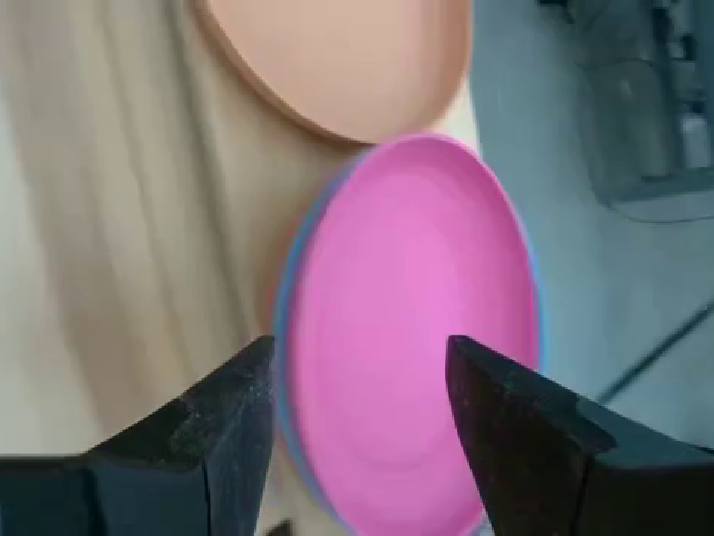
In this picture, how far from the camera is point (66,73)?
21.2 cm
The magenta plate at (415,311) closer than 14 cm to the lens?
No
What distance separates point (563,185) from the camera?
204.4 cm
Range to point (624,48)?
238.0 cm
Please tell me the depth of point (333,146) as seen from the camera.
25.0 cm
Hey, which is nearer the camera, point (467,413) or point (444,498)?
Point (467,413)
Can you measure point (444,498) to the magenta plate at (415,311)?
9.1 cm
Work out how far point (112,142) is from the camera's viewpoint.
22.4 cm
